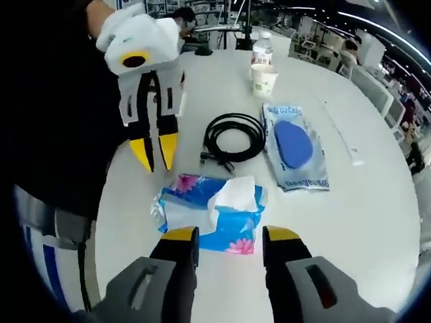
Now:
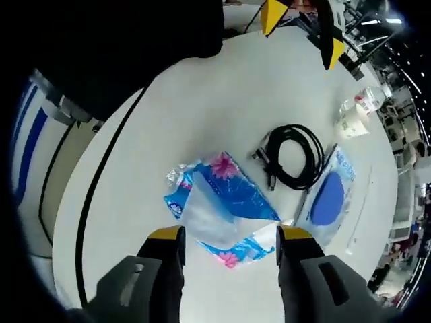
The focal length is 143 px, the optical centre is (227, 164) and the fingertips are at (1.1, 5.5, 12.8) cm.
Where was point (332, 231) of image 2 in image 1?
[319, 160]
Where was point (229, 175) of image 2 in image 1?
[193, 185]
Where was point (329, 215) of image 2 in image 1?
[304, 152]
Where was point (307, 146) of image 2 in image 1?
[239, 125]
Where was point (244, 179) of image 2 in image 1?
[204, 180]
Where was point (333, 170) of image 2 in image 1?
[276, 122]
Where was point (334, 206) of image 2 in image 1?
[301, 142]
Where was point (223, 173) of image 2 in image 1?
[188, 186]
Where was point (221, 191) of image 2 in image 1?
[195, 198]
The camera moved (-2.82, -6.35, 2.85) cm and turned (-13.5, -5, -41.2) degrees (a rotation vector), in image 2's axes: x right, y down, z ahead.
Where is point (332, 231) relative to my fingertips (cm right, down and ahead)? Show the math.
Match in image 1: (319, 160)
Lens distortion: too large to triangulate
Depth ≈ 20.7 cm
Right of the camera ≈ 21.0 cm
Down from the camera ≈ 13.5 cm
From the fingertips = (right, down, depth) − fingertips = (21.0, 13.5, 20.7) − (1.1, 5.5, 12.8) = (19.9, 8.0, 7.9) cm
Between the fingers? no
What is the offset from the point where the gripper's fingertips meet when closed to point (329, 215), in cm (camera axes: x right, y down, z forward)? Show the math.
Match in image 1: (304, 152)
Lens distortion: too large to triangulate
Depth ≈ 21.1 cm
Right of the camera ≈ 19.6 cm
Down from the camera ≈ 9.9 cm
From the fingertips = (right, down, depth) − fingertips = (19.6, 9.9, 21.1) − (1.1, 5.5, 12.8) = (18.5, 4.4, 8.3) cm
Between the fingers? no
